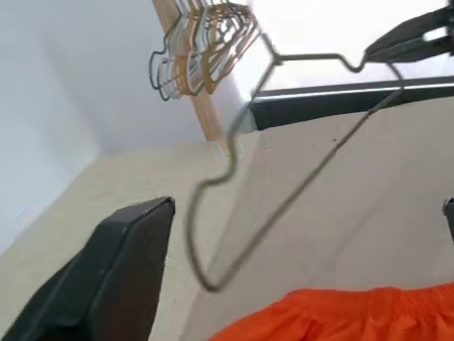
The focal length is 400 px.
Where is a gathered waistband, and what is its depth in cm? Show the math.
Pixel: (385, 303)
Endpoints: (372, 290), (374, 318)
Span in the image = √((374 − 372)² + (318 − 290)²) = 28 px
True span ≈ 2.7 cm
Depth = focal length × true span ÷ span in the image = 400 × 2.7 ÷ 28 = 38.6 cm
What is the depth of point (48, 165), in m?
0.752
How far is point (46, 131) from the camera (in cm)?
76.0
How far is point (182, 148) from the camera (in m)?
0.825
